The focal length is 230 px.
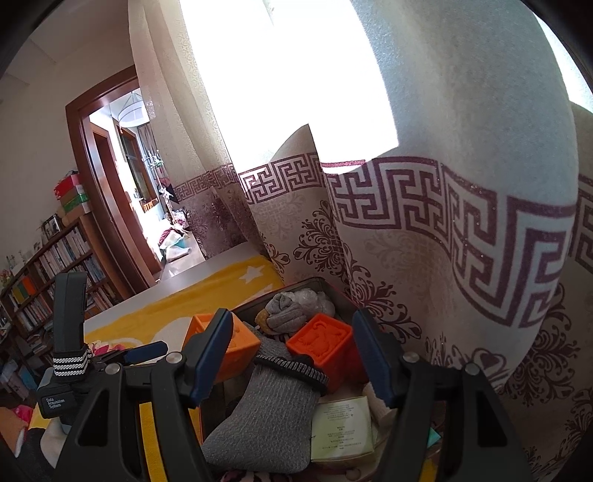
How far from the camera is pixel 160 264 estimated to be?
2752 millimetres

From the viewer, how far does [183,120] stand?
1.477 feet

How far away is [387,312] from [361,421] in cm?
9.8

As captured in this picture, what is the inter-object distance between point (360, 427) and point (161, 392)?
0.447ft

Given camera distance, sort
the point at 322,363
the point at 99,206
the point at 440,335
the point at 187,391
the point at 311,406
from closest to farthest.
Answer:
1. the point at 187,391
2. the point at 440,335
3. the point at 311,406
4. the point at 322,363
5. the point at 99,206

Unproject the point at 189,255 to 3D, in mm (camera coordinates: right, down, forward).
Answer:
(-1482, 39, 3061)

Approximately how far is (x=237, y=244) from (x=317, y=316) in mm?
548

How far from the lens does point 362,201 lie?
5.77 inches

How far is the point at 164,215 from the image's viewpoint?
3951 millimetres

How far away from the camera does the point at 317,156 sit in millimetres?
280

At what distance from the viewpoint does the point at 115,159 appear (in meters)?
2.07

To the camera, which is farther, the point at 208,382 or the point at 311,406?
the point at 311,406

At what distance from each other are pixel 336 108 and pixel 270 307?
20.4 cm

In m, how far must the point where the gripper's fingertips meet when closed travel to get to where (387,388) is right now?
0.07

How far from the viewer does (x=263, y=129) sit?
27.4cm

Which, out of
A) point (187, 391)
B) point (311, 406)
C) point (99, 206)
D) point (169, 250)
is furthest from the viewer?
point (169, 250)

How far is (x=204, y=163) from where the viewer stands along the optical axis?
1.665 ft

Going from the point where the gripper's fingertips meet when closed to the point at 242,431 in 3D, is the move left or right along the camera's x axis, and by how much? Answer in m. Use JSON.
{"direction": "left", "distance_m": 0.035}

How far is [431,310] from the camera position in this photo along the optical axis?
142 millimetres

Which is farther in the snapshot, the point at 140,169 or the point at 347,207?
the point at 140,169

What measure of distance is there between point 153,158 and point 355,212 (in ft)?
15.17

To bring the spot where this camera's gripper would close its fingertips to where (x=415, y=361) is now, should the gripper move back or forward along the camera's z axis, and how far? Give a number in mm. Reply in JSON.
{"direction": "back", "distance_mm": 60}

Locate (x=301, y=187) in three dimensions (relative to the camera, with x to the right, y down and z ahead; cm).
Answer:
(1.3, -9.4, 31.7)

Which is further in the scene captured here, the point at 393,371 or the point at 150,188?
the point at 150,188

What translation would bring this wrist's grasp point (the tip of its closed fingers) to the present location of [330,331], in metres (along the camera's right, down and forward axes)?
(0.037, 0.040, 0.082)

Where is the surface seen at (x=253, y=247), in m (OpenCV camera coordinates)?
(-0.105, -0.016, 0.617)

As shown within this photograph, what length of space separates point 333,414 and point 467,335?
11.3cm
